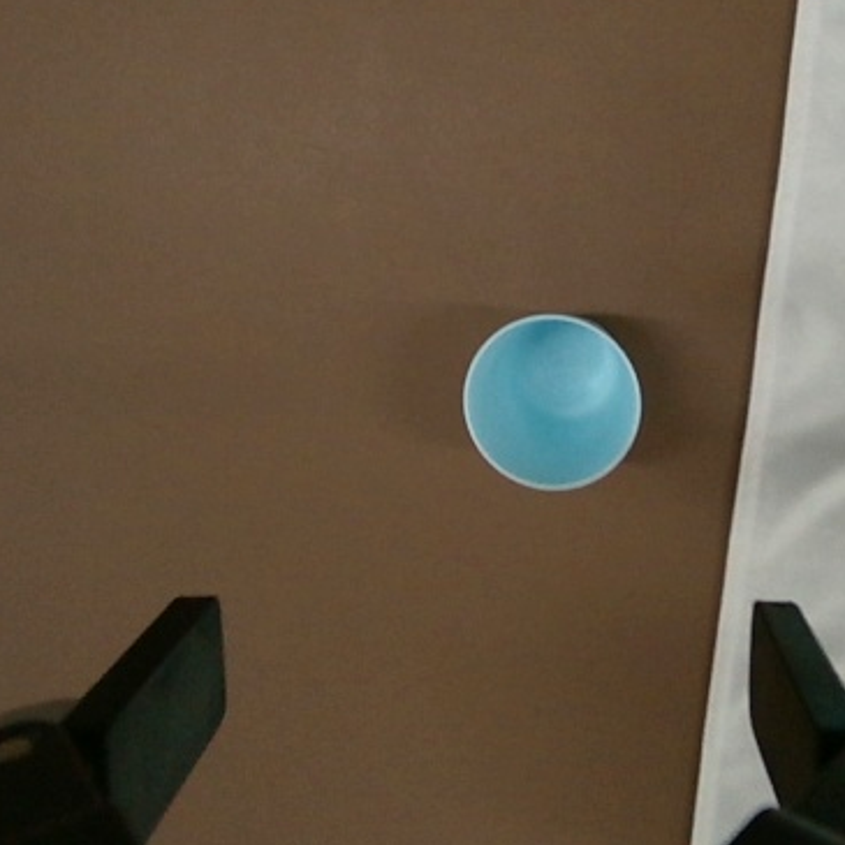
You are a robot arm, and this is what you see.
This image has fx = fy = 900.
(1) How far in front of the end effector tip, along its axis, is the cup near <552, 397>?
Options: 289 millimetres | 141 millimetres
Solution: 289 millimetres
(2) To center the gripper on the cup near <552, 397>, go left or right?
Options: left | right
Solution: right
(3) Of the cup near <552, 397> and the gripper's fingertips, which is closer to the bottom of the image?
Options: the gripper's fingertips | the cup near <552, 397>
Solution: the gripper's fingertips
